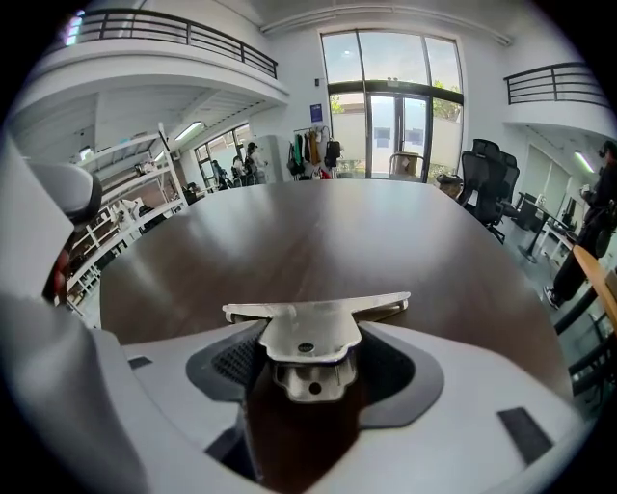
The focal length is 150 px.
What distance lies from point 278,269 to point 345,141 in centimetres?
424.9

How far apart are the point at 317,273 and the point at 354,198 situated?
277 millimetres

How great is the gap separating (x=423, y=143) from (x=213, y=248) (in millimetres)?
4622

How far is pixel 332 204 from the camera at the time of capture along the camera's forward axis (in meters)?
0.356

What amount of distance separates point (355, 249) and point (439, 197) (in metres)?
0.394

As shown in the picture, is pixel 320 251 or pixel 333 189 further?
pixel 333 189

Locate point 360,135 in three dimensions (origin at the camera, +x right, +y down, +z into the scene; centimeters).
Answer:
(121.8, -289.6, 301.8)

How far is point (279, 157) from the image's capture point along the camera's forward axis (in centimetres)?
357.9

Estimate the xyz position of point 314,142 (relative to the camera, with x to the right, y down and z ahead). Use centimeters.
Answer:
(6.3, -251.4, 293.7)

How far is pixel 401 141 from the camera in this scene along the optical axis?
277.2 cm

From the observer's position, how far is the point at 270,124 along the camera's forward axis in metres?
3.125

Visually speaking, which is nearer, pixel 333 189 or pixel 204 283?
pixel 204 283

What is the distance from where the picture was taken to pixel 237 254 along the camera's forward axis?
233 millimetres

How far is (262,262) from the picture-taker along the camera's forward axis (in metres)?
0.209

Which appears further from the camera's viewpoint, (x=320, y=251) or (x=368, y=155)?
(x=368, y=155)

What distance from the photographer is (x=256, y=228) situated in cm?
30.0

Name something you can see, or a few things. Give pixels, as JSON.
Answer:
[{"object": "metal clip", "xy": [309, 328]}]

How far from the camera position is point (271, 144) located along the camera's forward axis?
125.29 inches
